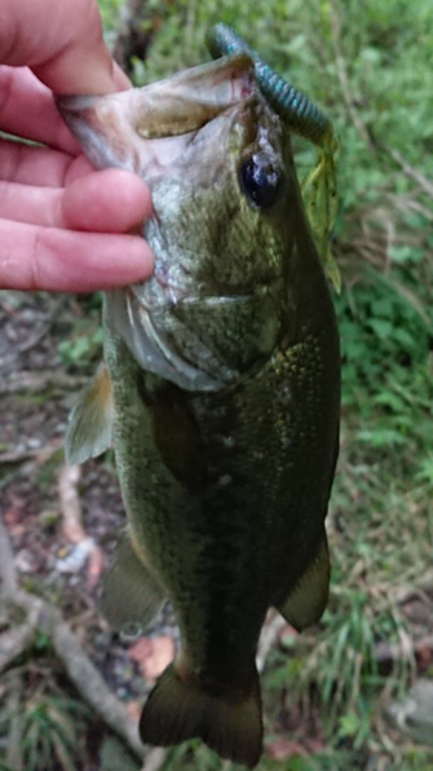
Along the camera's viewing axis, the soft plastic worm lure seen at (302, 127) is 0.347 meters out.
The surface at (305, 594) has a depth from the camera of 0.413 meters.
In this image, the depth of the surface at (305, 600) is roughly 0.414 meters.
